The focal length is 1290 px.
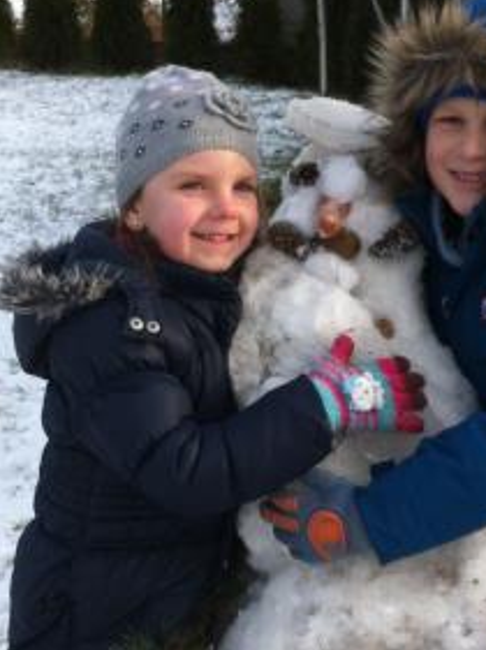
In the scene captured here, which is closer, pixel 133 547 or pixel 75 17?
pixel 133 547

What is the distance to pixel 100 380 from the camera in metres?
1.76

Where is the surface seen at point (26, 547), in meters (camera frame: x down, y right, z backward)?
(0.34, -0.34, -1.99)

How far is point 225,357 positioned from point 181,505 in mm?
260

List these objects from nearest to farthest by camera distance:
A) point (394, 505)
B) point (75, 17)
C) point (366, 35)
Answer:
point (394, 505) → point (366, 35) → point (75, 17)

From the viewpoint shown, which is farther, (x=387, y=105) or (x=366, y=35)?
(x=366, y=35)

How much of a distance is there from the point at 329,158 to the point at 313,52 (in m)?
11.1

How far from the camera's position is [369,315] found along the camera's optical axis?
1892 millimetres

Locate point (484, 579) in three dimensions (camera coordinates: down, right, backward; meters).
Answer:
(0.36, 0.34, -1.80)

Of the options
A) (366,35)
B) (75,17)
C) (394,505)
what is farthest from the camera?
(75,17)

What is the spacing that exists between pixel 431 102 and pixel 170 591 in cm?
81

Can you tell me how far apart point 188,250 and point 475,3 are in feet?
1.74

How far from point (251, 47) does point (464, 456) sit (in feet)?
40.9

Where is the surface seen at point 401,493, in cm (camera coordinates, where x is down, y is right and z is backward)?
(22, 21, -170)

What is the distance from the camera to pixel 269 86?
1340 centimetres

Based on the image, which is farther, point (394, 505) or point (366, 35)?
point (366, 35)

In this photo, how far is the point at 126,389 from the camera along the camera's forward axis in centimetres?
174

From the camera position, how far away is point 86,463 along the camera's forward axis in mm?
1888

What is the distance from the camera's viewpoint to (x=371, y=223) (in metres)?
1.94

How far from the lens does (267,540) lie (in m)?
1.91

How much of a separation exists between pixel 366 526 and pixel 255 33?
12.4 metres

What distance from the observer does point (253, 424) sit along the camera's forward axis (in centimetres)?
169

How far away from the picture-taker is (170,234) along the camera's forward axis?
1.85 metres
